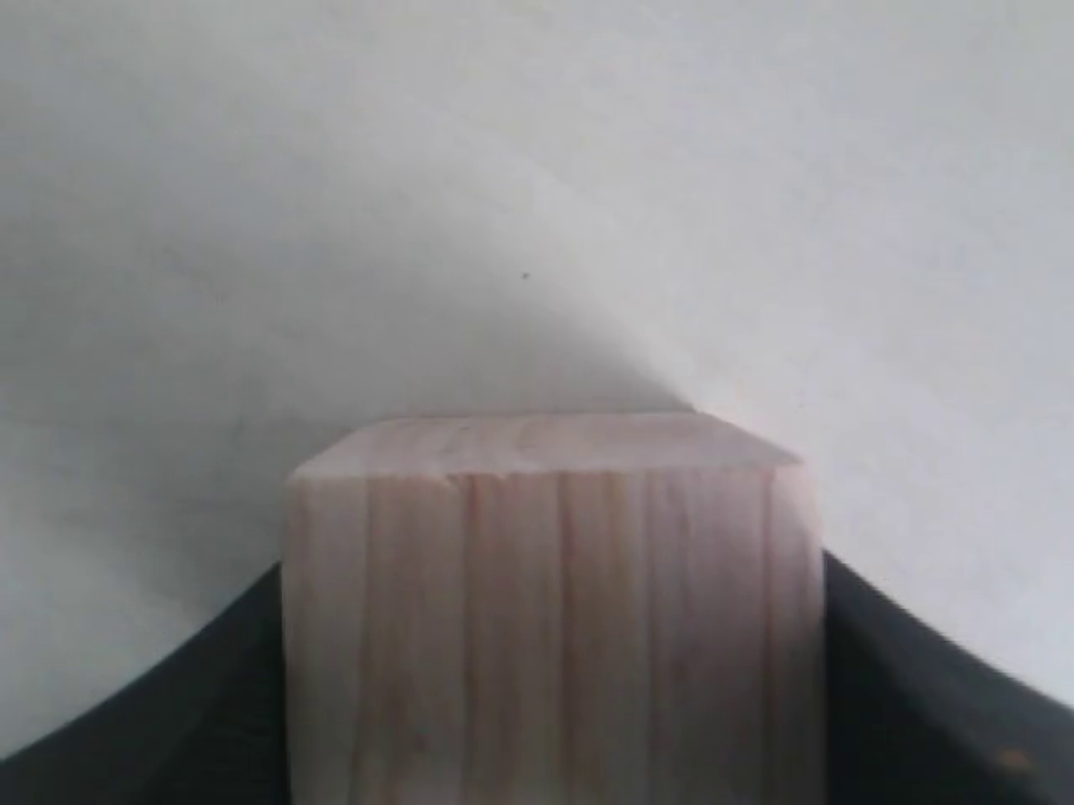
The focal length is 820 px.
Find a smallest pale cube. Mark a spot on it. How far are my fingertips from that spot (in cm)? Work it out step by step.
Where the fingertips would meet: at (545, 601), depth ≈ 12.0 cm
Smallest pale cube: at (554, 611), depth ≈ 8.5 cm
Ahead = object depth - fingertip depth = 8.5 - 12.0 = -3.5 cm
Right of the fingertips ≈ 0.1 cm
Down from the fingertips ≈ -0.9 cm
Straight-line distance = √(ahead² + right² + down²) = √((-3.5)² + 0.1² + (-0.9)²) = 3.6 cm
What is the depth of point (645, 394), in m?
0.15
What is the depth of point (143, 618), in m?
0.15
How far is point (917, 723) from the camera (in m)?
0.07
